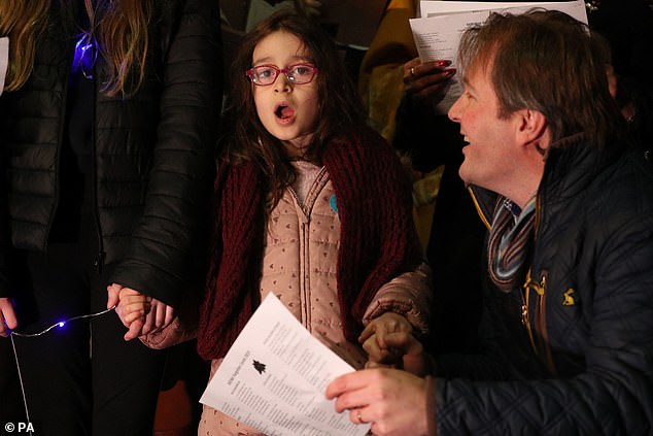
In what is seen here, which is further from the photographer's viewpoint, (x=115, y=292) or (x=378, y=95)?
(x=378, y=95)

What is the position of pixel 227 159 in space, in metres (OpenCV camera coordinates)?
(-0.27, -0.16, 2.15)

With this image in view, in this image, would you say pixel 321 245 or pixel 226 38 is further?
pixel 226 38

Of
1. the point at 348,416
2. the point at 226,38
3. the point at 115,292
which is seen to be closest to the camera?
the point at 348,416

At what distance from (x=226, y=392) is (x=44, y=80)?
1.02 metres

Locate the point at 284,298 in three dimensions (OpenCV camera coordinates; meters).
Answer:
(-0.10, 0.20, 2.00)

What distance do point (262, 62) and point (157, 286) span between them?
66 cm

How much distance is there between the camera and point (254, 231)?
6.69 feet

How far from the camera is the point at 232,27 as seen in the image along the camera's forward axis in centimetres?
299

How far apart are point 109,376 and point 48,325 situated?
218 millimetres

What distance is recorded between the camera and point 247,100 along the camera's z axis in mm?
2201

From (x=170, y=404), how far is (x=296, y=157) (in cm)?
113

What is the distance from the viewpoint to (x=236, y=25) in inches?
119

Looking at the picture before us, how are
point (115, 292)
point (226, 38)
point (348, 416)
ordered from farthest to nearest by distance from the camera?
point (226, 38) > point (115, 292) > point (348, 416)

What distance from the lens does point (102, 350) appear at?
217 cm

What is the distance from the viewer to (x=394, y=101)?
2.73 m

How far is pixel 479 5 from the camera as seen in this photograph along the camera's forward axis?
2338mm

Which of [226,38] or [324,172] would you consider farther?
[226,38]

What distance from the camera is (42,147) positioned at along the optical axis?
2.08 meters

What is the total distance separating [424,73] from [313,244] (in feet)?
2.21

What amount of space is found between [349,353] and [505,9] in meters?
1.07

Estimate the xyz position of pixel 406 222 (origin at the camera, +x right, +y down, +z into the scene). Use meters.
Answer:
(0.21, 0.01, 2.09)

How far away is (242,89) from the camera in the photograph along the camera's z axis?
2223 millimetres
